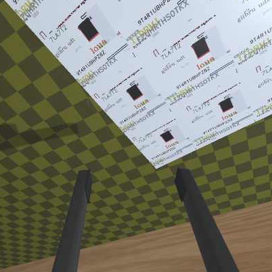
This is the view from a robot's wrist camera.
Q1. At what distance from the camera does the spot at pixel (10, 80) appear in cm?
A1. 16.8

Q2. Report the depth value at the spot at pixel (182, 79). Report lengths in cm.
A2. 18.6

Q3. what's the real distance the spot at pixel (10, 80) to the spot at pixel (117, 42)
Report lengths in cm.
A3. 11.5

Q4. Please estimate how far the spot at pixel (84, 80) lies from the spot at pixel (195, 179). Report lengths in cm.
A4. 21.6

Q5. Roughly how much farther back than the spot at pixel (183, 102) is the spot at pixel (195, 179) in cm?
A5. 8.2

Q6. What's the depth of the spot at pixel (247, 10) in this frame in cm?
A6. 15.5

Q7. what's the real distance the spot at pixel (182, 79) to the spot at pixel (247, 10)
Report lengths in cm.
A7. 7.2

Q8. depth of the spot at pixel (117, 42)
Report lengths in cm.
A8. 15.8

